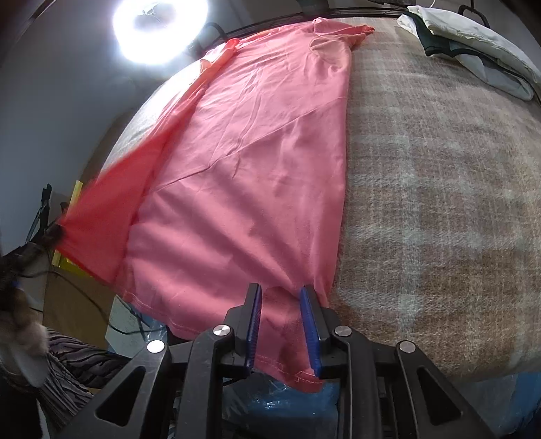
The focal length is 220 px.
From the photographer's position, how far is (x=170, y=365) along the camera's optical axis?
60 millimetres

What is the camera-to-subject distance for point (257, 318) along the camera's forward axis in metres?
0.10

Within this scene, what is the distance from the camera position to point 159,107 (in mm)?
364

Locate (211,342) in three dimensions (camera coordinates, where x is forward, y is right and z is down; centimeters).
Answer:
(6.9, -2.3, 4.6)

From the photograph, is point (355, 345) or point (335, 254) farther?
point (335, 254)

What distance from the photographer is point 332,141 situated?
157mm

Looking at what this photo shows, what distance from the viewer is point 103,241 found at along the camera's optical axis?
0.19 meters

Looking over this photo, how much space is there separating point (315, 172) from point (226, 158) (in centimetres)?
8.6

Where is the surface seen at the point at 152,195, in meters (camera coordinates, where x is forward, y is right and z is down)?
(0.221, -0.135, -0.029)

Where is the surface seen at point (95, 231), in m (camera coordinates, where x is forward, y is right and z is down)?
(0.185, -0.198, 0.010)

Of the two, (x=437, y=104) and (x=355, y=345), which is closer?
(x=355, y=345)

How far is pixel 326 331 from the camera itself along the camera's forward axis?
7.7cm

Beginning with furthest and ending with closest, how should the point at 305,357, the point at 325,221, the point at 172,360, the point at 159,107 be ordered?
the point at 159,107 > the point at 325,221 > the point at 305,357 > the point at 172,360

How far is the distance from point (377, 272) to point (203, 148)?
0.20 metres

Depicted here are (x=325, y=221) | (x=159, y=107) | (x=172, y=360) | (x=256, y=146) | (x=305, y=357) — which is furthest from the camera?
(x=159, y=107)

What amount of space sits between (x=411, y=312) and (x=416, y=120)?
0.15 m

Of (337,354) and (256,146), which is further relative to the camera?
(256,146)

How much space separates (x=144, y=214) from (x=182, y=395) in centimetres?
21.4

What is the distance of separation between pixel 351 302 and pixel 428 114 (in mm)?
173

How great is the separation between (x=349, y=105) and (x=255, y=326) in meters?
0.19

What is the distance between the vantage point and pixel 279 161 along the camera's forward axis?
16.8cm

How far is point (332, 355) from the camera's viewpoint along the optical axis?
0.222 ft

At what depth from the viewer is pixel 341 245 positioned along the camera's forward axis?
0.427 ft
